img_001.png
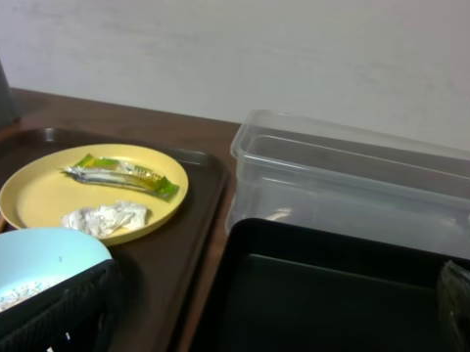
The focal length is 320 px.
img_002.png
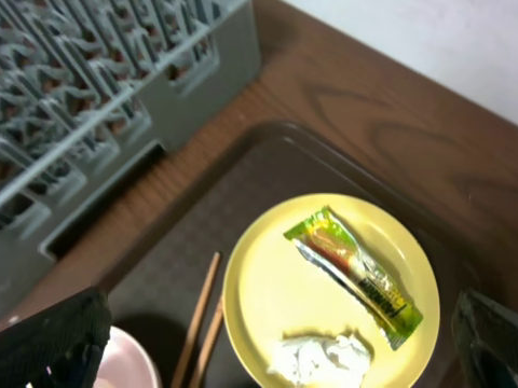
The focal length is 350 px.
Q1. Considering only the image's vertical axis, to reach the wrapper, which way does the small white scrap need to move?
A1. up

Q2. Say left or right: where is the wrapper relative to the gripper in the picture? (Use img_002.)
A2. right

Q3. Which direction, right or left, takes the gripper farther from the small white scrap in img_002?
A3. left

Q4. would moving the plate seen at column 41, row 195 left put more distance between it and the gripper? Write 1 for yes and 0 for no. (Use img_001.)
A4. 1

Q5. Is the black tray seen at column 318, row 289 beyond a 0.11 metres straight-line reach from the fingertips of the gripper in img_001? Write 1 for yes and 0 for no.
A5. 1

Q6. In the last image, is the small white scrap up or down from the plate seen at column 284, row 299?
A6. down

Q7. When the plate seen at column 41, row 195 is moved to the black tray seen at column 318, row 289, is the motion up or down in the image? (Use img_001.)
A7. down

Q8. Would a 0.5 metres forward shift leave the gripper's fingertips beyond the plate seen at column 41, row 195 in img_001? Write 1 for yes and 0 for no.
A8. 1

